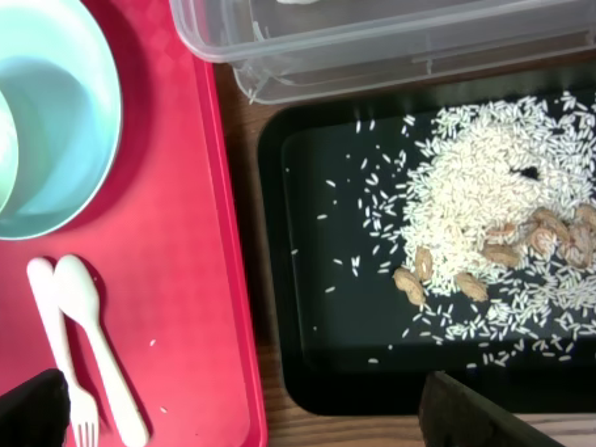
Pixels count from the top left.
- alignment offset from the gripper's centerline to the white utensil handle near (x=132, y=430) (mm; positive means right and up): -86, -200
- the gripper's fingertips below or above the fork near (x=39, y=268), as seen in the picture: below
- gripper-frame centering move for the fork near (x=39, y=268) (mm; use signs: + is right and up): -156, -85
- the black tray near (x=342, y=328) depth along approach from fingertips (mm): 163
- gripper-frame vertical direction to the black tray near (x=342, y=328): down
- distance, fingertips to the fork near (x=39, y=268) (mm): 274
